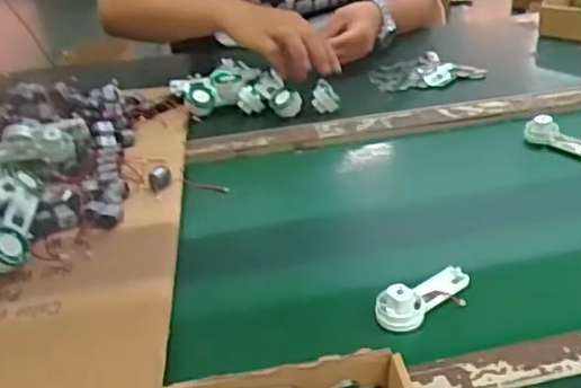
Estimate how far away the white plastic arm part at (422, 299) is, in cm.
57.5
